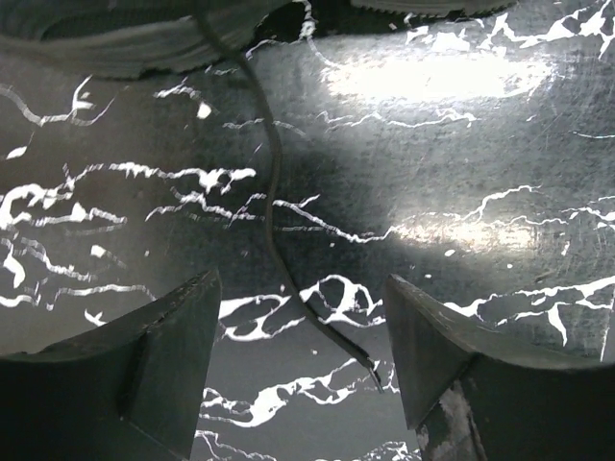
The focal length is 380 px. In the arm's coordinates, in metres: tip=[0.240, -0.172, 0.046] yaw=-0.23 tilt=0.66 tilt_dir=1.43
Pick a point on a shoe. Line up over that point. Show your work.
Shoe: pixel (116, 38)
Where the gripper would land: (309, 257)
Gap right in the image ≈ -0.068 m
Gap up in the image ≈ 0.090 m
Image right, in the arm's axes = (cos(yaw), sin(yaw)) = (cos(-0.23), sin(-0.23)) = (0.974, -0.228)
Image up, in the arm's axes = (-sin(yaw), cos(yaw)) = (0.228, 0.974)
Move = gap right × image right + gap up × image up = -0.068 × (0.974, -0.228) + 0.090 × (0.228, 0.974) = (-0.046, 0.103) m
New position = tip + move = (0.240, -0.172) + (-0.046, 0.103) = (0.194, -0.069) m
Distance to move = √((-0.046)² + 0.103²) = 0.113 m
Already lined up (within 0.02 m)? 0.113 ≥ 0.02, so no
